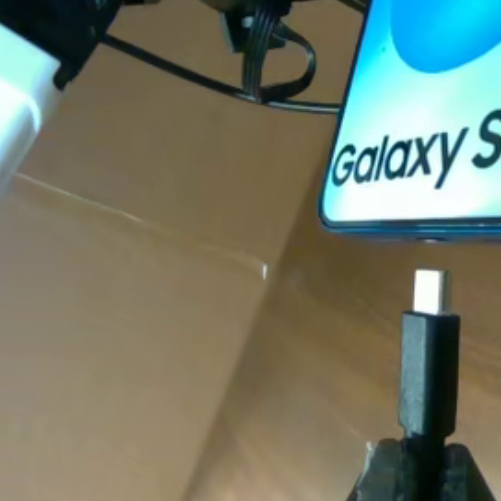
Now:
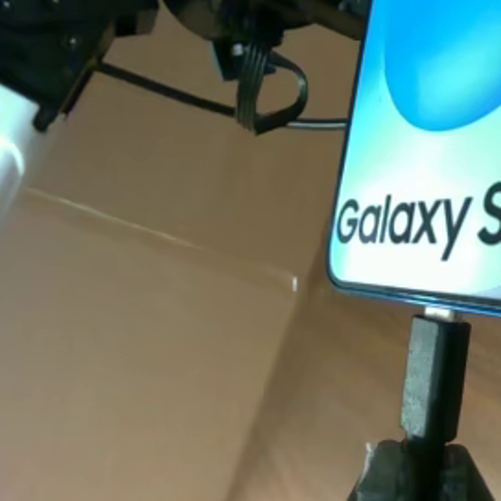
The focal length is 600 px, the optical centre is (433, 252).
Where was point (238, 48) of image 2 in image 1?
[248, 20]
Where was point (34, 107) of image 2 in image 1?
[55, 64]
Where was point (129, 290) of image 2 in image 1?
[94, 272]
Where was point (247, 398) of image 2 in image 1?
[213, 387]
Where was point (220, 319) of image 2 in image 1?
[187, 305]
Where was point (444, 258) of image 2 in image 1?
moved
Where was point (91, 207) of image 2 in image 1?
[55, 185]
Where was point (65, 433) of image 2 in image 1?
[20, 420]
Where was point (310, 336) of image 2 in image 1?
[281, 324]
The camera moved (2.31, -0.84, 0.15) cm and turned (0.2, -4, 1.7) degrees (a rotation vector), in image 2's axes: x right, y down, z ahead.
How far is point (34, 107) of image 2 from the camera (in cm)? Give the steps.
Match in image 1: (55, 64)
Lens distortion: too large to triangulate
Depth ≈ 20.1 cm
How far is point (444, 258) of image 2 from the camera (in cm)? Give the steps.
Match in image 1: it moved, so can't triangulate
Depth ≈ 8.6 cm
